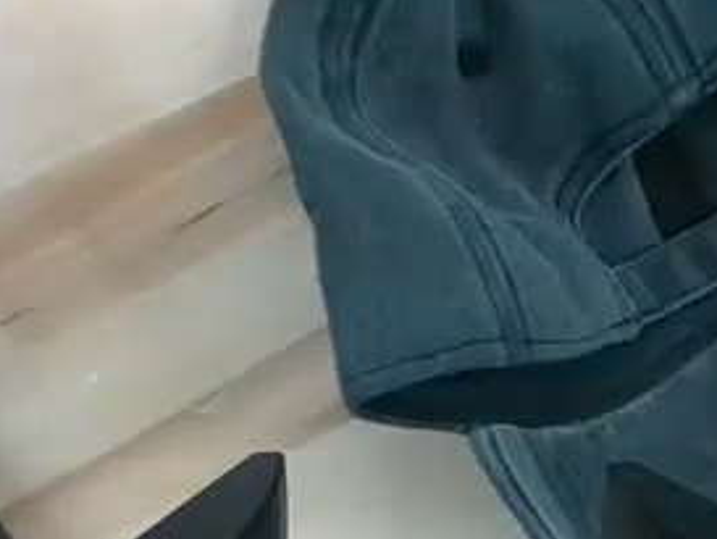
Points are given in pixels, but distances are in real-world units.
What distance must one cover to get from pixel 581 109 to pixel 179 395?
0.121m

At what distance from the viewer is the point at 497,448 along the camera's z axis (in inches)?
6.47

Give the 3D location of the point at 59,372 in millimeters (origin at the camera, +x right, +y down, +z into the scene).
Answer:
(-74, 25, 209)

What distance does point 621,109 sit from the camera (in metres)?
0.199

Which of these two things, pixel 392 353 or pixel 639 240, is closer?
pixel 392 353

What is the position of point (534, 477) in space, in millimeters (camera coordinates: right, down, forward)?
(37, 43, 173)

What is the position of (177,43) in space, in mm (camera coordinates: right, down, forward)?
(-40, -49, 192)

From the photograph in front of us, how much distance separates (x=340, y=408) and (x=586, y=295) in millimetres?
77

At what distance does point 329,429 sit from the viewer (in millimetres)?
229

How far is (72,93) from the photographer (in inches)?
7.52

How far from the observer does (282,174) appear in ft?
0.674

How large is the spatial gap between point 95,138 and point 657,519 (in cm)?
15.2

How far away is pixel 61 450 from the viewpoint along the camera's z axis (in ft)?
0.708

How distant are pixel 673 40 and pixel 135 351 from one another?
5.74 inches

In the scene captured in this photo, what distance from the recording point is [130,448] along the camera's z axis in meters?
0.219

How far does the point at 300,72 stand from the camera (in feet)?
0.561

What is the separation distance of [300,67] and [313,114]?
0.040 feet

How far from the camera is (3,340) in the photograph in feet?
0.670
